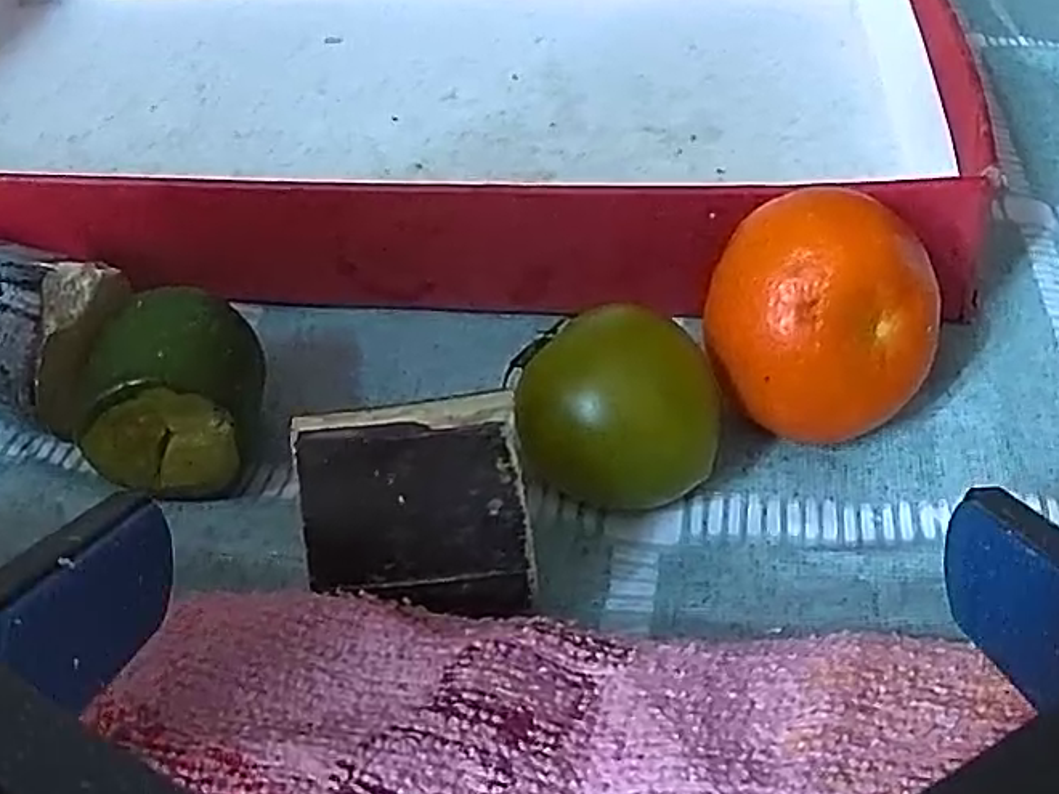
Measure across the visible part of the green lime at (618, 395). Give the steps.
Actual span ~ 3.5 cm
Edge pixels: (618, 305), (618, 510)
Apparent span = 510 - 305 = 205 px
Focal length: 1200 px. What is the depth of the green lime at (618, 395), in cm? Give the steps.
Distance = focal length * actual span / apparent span = 1200 * 3.5 / 205 = 20.5 cm
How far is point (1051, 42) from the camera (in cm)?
37.5
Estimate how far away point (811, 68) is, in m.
0.349
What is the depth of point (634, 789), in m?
0.143
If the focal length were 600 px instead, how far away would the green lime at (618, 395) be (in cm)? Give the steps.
Distance = focal length * actual span / apparent span = 600 * 3.5 / 205 = 10.2 cm
